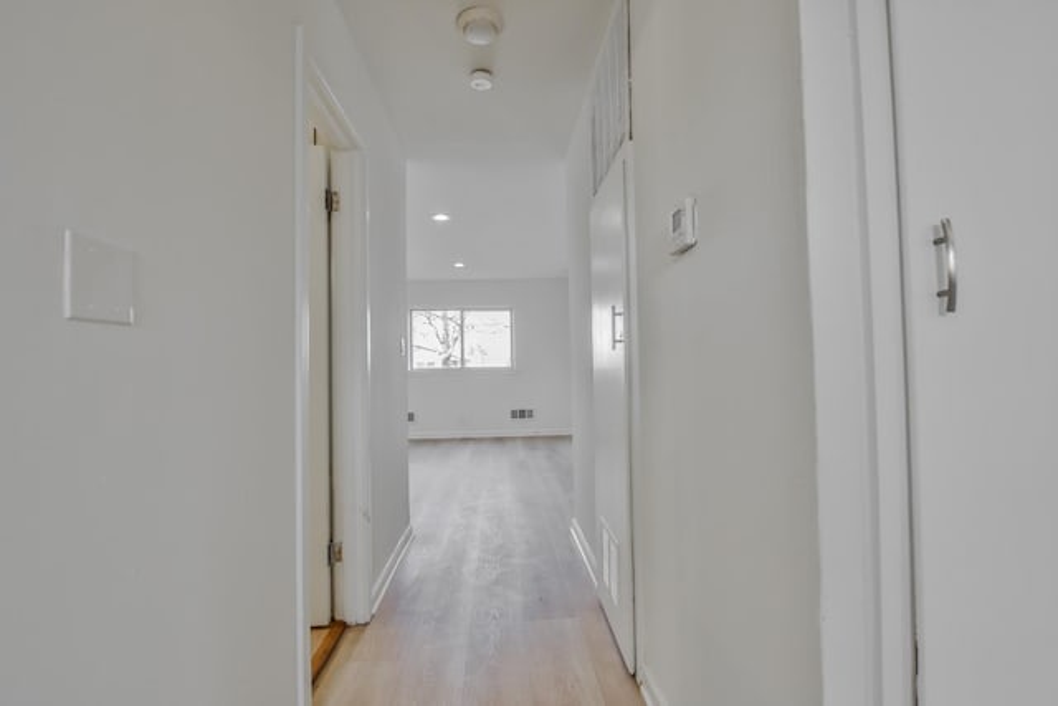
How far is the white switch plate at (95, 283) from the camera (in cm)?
74.8
